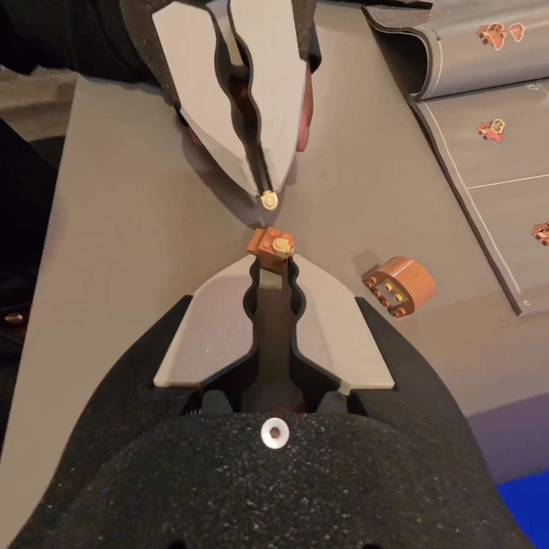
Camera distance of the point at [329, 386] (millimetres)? 66 mm.
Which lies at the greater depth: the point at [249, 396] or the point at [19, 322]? The point at [19, 322].
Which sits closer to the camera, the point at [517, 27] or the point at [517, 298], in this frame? The point at [517, 298].
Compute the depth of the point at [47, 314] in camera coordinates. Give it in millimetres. 162 mm.
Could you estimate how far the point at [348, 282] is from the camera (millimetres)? 159 mm.
